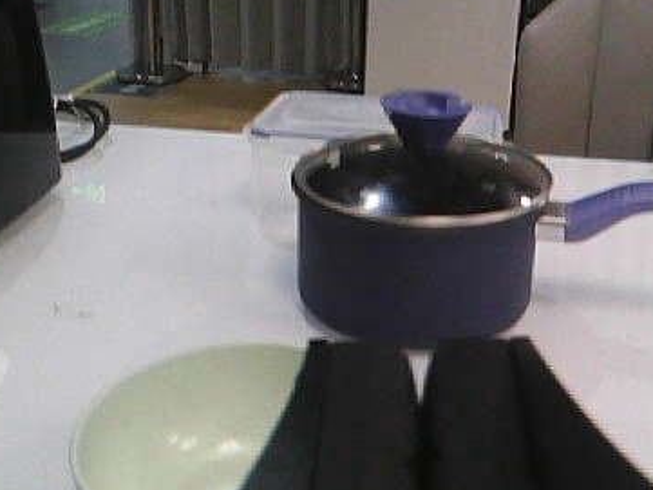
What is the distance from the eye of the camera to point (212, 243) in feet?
2.32

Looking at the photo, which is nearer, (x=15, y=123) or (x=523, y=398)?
(x=523, y=398)

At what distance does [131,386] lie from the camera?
0.43m

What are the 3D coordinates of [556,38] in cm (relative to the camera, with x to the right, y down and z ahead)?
(41.1, -36.9, 154.9)

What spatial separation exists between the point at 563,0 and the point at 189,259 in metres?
1.12

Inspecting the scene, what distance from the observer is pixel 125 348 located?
56.3 cm

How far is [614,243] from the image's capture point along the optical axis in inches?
28.24

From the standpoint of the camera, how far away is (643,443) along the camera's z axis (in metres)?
0.48

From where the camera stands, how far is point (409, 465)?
0.09 metres

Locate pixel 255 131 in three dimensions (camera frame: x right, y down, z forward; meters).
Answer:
(-0.057, -0.091, 0.716)

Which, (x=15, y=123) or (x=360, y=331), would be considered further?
(x=15, y=123)

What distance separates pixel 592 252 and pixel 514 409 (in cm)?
62.8

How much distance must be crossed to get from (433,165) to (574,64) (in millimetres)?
1098

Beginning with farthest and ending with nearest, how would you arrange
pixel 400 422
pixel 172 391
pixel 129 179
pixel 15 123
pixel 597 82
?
pixel 597 82 → pixel 129 179 → pixel 15 123 → pixel 172 391 → pixel 400 422

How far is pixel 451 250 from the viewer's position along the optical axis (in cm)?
52.5

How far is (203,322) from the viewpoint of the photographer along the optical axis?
0.59 m

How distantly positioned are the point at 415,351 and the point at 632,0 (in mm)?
1208

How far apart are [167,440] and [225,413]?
1.19 inches

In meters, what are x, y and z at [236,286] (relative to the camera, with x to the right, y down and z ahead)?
(-0.063, 0.029, 0.641)

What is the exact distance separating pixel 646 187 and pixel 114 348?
345 mm

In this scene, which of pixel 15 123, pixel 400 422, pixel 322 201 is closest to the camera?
pixel 400 422

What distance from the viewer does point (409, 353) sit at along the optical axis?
1.820ft

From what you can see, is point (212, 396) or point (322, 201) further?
point (322, 201)
